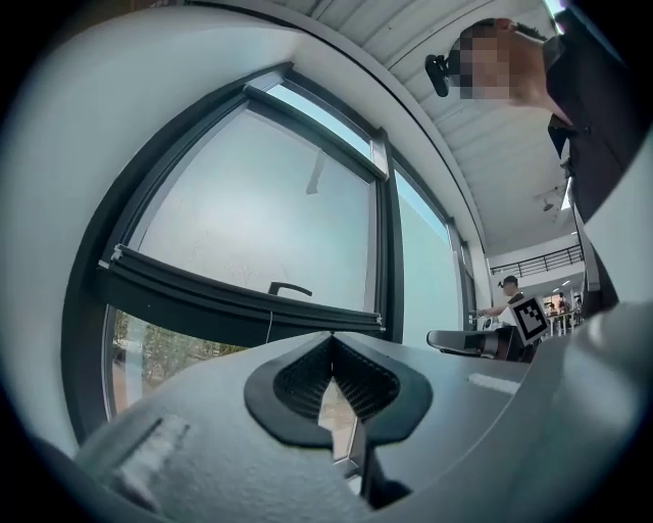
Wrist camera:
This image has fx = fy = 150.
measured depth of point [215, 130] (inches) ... 14.3
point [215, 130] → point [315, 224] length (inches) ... 19.5
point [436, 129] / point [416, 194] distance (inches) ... 25.5
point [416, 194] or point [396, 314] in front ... point [396, 314]
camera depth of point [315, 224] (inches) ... 21.4
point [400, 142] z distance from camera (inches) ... 43.8
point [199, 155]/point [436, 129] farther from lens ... point [436, 129]
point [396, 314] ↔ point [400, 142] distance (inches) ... 55.7
